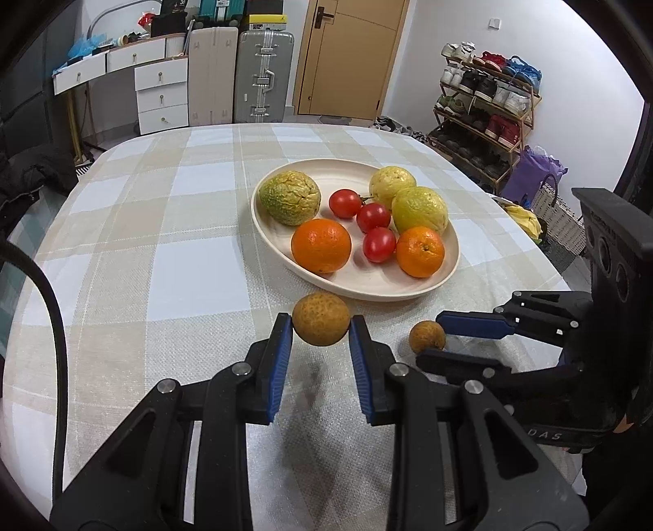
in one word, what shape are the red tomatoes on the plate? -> round
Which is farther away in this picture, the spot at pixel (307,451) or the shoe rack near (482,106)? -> The shoe rack near (482,106).
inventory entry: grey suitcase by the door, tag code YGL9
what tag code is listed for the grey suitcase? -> the grey suitcase's tag code is YGL9.
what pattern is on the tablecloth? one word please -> checkered
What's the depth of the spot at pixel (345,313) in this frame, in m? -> ~0.119 m.
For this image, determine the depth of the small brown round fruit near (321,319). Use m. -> ~0.113 m.
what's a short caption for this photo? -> robot gripper reaching toward fruit on a table
